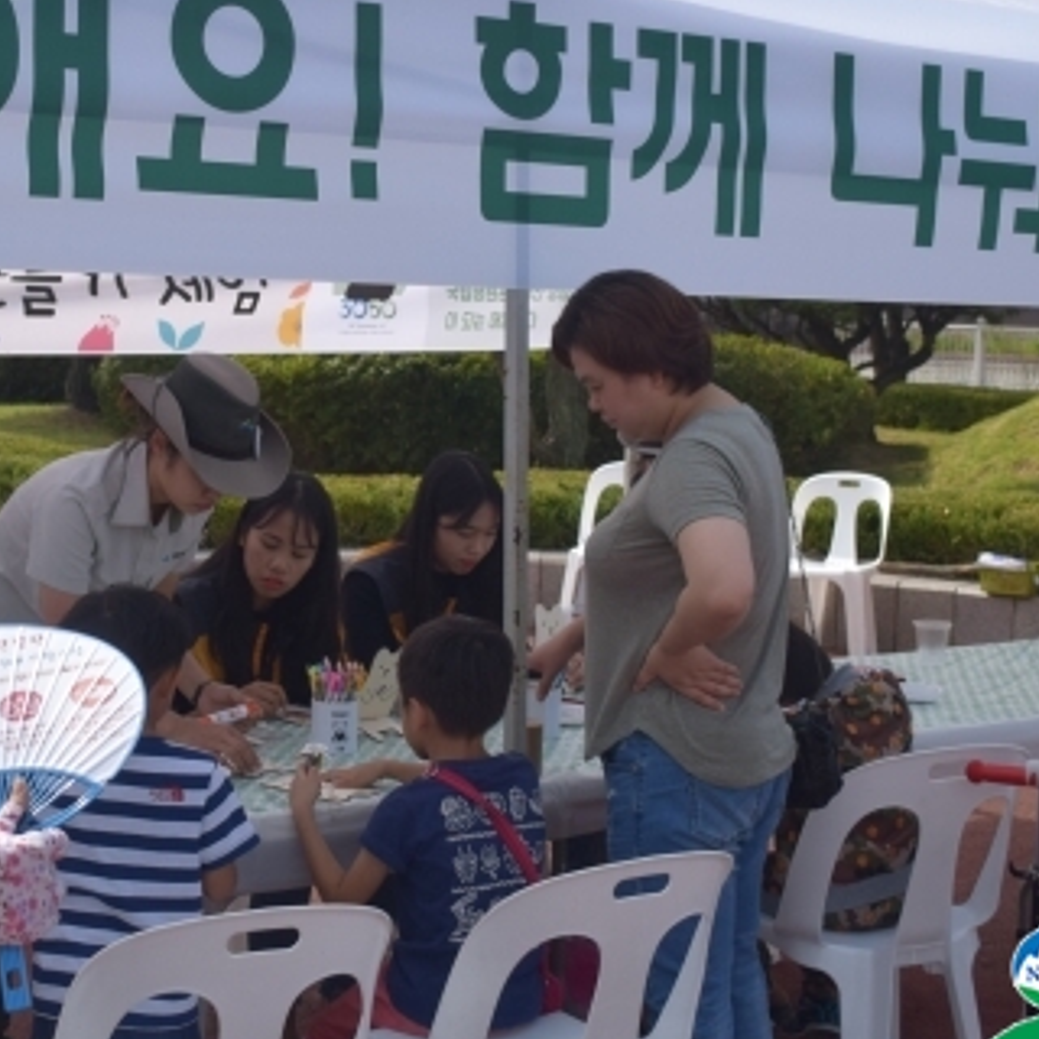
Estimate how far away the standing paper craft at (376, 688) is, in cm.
442.6
